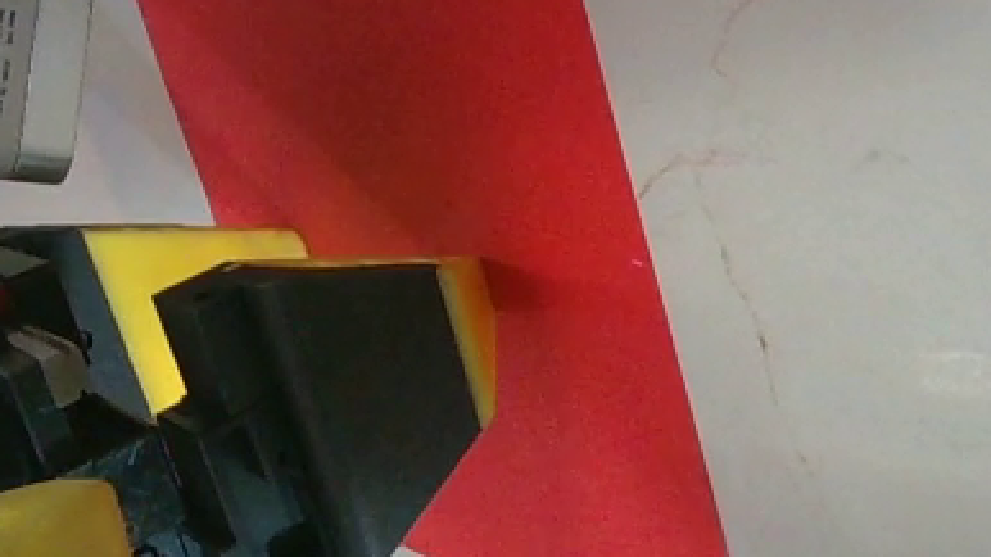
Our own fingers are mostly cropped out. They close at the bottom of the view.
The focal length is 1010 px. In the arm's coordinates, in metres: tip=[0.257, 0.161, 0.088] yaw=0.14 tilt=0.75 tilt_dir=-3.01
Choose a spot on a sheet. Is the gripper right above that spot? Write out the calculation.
Sheet: pixel (427, 147)
Where the gripper would land: (958, 233)
Gap right in the image ≈ -0.122 m
Gap up in the image ≈ -0.025 m (as if seen from straight overhead; perspective puts the point's pixel above the landing spot)
Image right, in the arm's axes = (cos(yaw), sin(yaw)) = (cos(0.14), sin(0.14)) = (0.990, 0.140)
Image up, in the arm's axes = (-sin(yaw), cos(yaw)) = (-0.140, 0.990)
Move = gap right · image right + gap up · image up = -0.122 · (0.990, 0.140) + (-0.025) · (-0.140, 0.990) = (-0.117, -0.042) m
Goal = tip + move = (0.257, 0.161) + (-0.117, -0.042) = (0.140, 0.119) m
Distance to move = √((-0.117)² + (-0.042)²) = 0.124 m
Lined up (within 0.02 m)? 0.124 ≥ 0.02, so no
